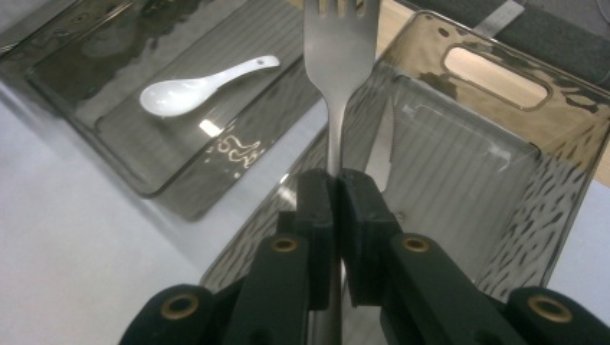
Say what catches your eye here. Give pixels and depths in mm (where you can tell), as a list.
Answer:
- knife [379,147]: 284 mm
- metal fork [338,58]

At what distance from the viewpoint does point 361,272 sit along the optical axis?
71mm

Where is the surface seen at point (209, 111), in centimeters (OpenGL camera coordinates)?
(-9.2, 5.9, -30.3)

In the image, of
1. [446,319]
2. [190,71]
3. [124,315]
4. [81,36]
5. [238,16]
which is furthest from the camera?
[238,16]

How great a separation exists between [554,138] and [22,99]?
1.644ft

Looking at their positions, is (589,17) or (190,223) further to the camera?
(589,17)

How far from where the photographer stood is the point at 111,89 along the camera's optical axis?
0.31 m

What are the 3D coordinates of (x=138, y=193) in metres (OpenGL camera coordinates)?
(-0.103, -0.013, -0.193)

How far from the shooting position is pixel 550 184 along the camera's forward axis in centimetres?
23.3

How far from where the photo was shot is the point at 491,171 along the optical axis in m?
0.27

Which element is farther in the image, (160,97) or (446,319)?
(160,97)

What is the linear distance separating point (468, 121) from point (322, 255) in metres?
0.28

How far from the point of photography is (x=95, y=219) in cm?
26.8

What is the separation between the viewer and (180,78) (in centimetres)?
31.8

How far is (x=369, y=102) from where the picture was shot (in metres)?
0.30

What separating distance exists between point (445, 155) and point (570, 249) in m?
0.12

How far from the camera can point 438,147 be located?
284 millimetres
